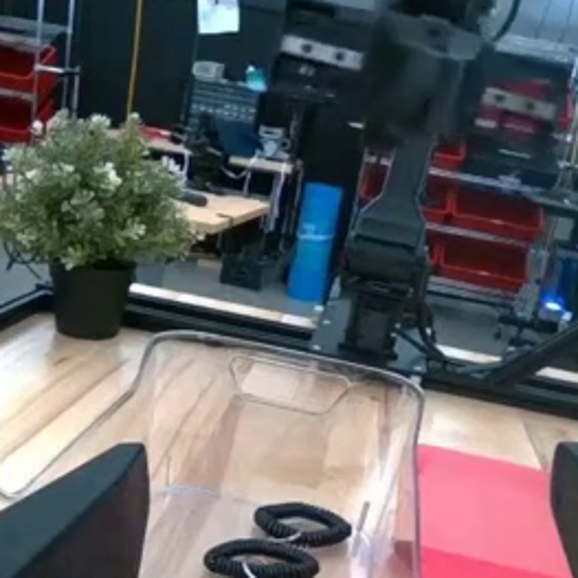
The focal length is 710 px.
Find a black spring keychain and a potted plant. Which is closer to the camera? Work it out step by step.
Black spring keychain: pixel (332, 535), depth ≈ 45.8 cm
Potted plant: pixel (82, 207), depth ≈ 66.0 cm
Comparison: 45.8 < 66.0
Closer to the camera: black spring keychain
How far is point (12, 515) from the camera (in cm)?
7.8
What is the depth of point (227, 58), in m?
4.23
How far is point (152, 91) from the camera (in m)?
4.26
